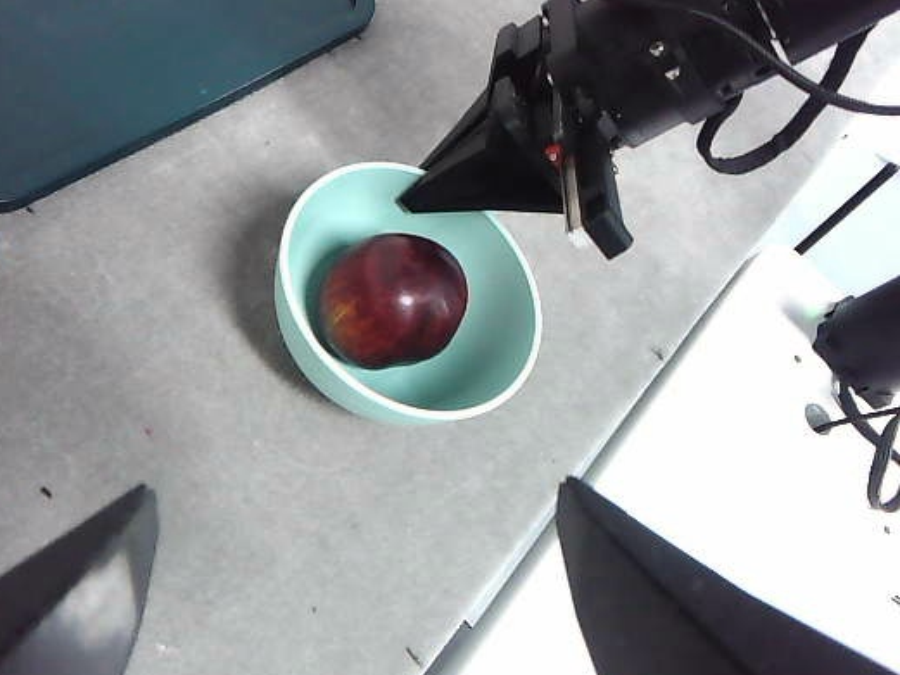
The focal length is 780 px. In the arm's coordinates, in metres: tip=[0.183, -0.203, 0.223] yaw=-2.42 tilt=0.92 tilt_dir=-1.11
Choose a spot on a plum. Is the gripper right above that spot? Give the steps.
Plum: pixel (391, 299)
Going straight down, the gripper lands at: (190, 657)
Gap right in the image ≈ 0.060 m
Gap up in the image ≈ 0.130 m
Image right, in the arm's axes = (cos(yaw), sin(yaw)) = (cos(-2.42), sin(-2.42)) = (-0.751, -0.661)
Image up, in the arm's axes = (-sin(yaw), cos(yaw)) = (0.661, -0.751)
Move = gap right * image right + gap up * image up = 0.060 * (-0.751, -0.661) + 0.130 * (0.661, -0.751) = (0.041, -0.137) m
Target = tip + move = (0.183, -0.203) + (0.041, -0.137) = (0.224, -0.340) m
Length of the move = sqrt(0.041^2 + (-0.137)^2) = 0.143 m
Lined up (within 0.02 m)? 0.143 >= 0.02, so no
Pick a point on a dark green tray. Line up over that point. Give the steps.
Dark green tray: pixel (54, 21)
Going straight down, the gripper lands at: (190, 657)
Gap right in the image ≈ -0.096 m
Gap up in the image ≈ 0.275 m
Image right, in the arm's axes = (cos(yaw), sin(yaw)) = (cos(-2.42), sin(-2.42)) = (-0.751, -0.661)
Image up, in the arm's axes = (-sin(yaw), cos(yaw)) = (0.661, -0.751)
Move = gap right * image right + gap up * image up = -0.096 * (-0.751, -0.661) + 0.275 * (0.661, -0.751) = (0.254, -0.143) m
Target = tip + move = (0.183, -0.203) + (0.254, -0.143) = (0.437, -0.346) m
Length of the move = sqrt(0.254^2 + (-0.143)^2) = 0.291 m
Lined up to begin with (within 0.02 m)? 0.291 >= 0.02, so no
